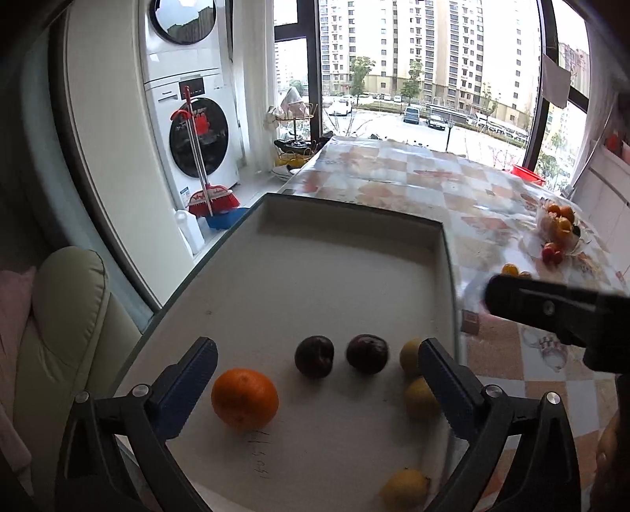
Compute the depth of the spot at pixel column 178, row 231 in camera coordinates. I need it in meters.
About 0.87 m
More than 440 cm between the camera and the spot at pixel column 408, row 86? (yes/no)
No
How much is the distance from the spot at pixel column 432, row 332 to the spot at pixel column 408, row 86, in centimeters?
About 324 cm
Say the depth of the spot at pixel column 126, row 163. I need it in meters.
About 0.54 m
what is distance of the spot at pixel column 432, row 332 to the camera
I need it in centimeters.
About 18 cm
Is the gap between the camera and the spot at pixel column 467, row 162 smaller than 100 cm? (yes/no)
Yes
